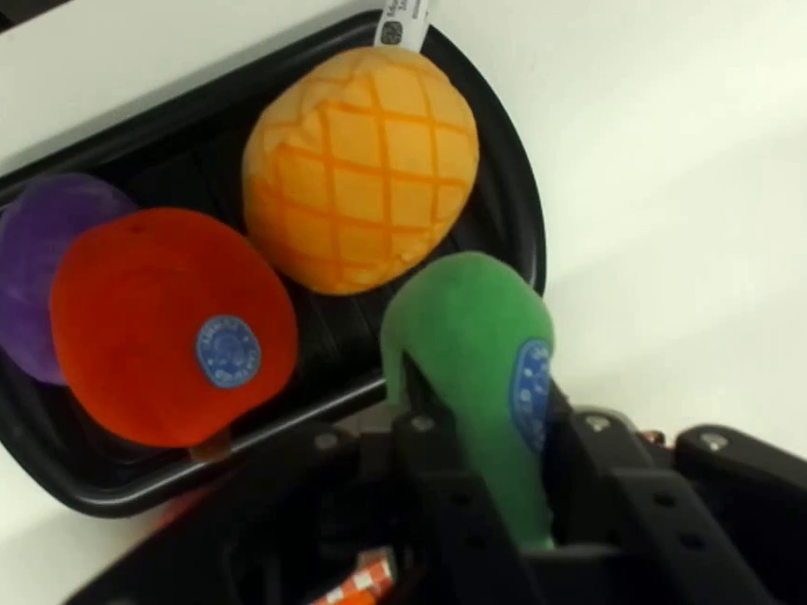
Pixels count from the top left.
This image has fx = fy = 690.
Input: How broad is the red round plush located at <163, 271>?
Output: 7.1 centimeters
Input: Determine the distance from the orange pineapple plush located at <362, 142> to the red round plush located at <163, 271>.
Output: 7.7 centimeters
